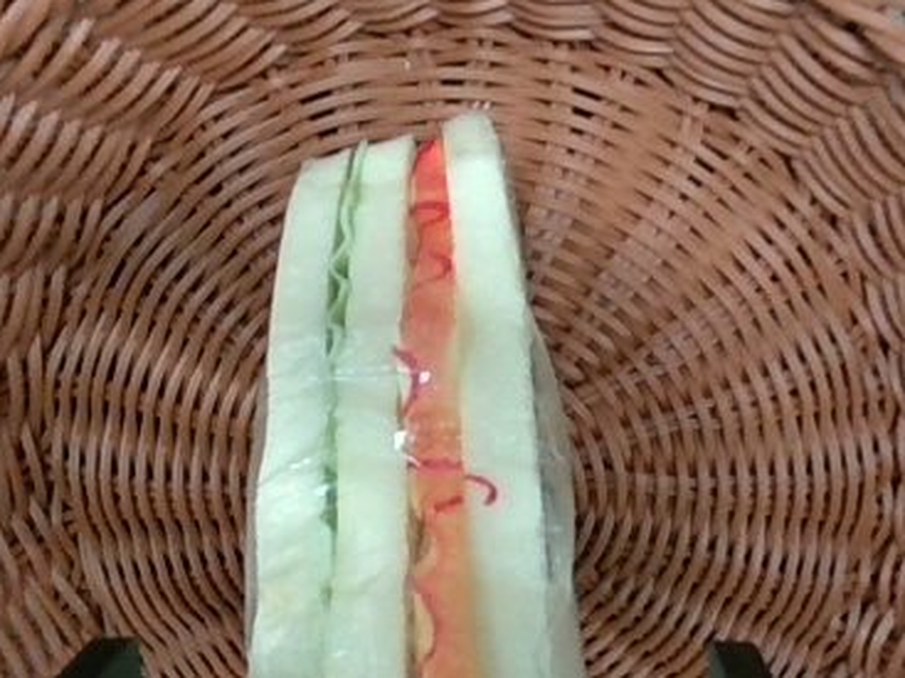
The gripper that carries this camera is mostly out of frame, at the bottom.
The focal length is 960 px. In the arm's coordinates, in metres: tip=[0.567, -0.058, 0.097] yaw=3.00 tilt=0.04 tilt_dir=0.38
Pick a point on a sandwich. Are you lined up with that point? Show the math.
Sandwich: at (408, 536)
Going straight down, the gripper lands at: (431, 656)
Gap right in the image ~ -0.003 m
Gap up in the image ~ 0.023 m
Image right, in the arm's axes = (cos(yaw), sin(yaw)) = (cos(3.00), sin(3.00)) = (-0.990, 0.141)
Image up, in the arm's axes = (-sin(yaw), cos(yaw)) = (-0.141, -0.990)
Move = gap right * image right + gap up * image up = -0.003 * (-0.990, 0.141) + 0.023 * (-0.141, -0.990) = (0.000, -0.023) m
Goal = tip + move = (0.567, -0.058) + (0.000, -0.023) = (0.567, -0.081) m
Length of the move = sqrt(0.000**2 + (-0.023)**2) = 0.023 m
Lined up (within 0.02 m)? 0.023 >= 0.02, so no
